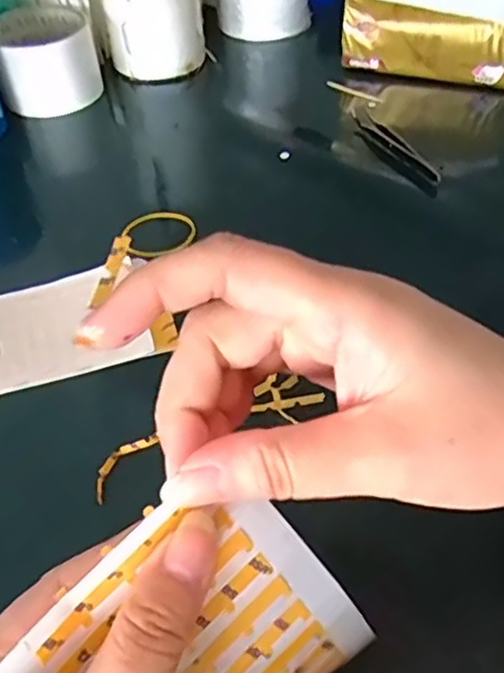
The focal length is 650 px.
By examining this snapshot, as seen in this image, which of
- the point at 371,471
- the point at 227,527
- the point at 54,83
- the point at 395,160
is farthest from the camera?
the point at 54,83

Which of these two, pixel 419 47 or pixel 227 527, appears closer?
pixel 227 527

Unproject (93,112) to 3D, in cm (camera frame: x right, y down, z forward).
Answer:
(-14.0, -19.8, 57.6)

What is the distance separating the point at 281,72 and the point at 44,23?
0.23 meters

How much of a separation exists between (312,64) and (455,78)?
174mm

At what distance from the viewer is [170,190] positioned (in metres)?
0.65

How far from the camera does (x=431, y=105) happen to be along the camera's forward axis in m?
0.58

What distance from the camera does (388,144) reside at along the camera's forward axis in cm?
49.4

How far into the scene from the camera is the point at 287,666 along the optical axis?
0.20 meters

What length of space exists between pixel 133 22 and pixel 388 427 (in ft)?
1.60

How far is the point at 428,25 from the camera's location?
52.9 centimetres

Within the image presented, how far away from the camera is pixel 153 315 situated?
0.592 ft

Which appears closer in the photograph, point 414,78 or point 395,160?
point 395,160

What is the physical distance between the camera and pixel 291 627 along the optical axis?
19.6 cm

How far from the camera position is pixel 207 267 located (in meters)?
0.18

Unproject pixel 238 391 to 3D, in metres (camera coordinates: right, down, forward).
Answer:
(-0.004, 0.019, 0.217)

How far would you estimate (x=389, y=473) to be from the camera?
0.571ft

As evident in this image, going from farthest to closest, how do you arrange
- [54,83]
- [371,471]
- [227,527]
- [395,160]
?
[54,83], [395,160], [227,527], [371,471]

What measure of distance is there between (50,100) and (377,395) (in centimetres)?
47.3

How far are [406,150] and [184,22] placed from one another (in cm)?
23.5

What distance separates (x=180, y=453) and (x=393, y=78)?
486 millimetres

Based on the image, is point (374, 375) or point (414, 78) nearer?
point (374, 375)

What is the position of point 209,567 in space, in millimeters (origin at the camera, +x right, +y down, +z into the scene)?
(-12, 65, 181)
